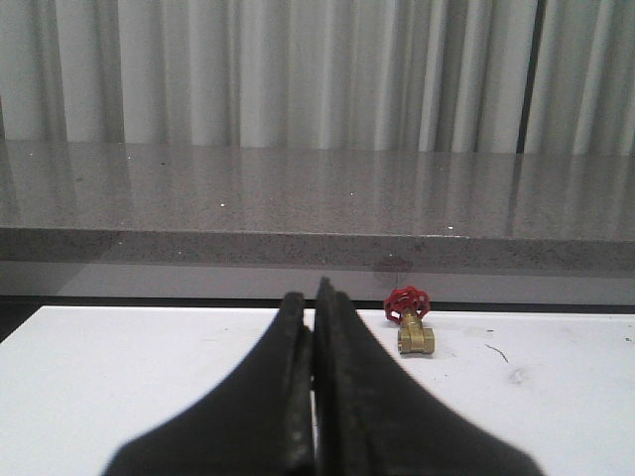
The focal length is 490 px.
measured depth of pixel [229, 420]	2.6 in
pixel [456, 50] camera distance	44.7 in
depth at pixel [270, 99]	45.4 in
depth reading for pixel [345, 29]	43.9 in
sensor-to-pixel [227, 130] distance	47.3 in
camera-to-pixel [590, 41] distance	43.6 in
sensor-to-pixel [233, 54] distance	45.3 in
